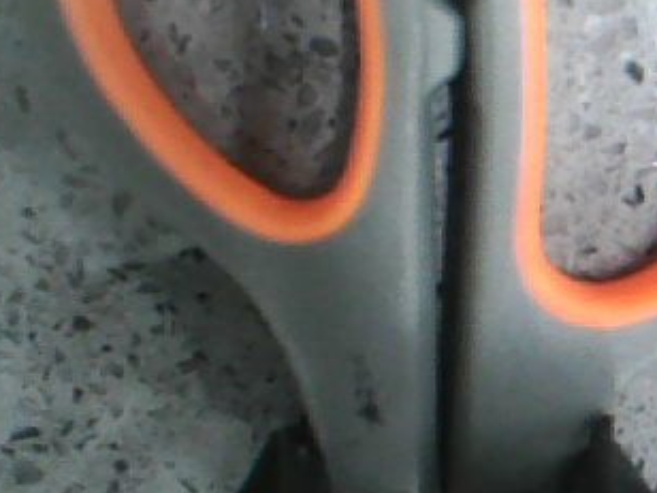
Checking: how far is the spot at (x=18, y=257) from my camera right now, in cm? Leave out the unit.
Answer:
12.2
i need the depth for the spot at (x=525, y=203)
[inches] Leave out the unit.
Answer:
4.0
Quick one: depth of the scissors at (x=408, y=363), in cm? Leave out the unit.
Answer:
10.4
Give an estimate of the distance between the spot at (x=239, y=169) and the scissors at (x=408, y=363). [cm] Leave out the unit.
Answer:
2.8
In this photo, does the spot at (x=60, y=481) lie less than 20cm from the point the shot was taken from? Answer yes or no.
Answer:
yes
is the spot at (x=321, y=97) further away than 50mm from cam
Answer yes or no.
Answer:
yes
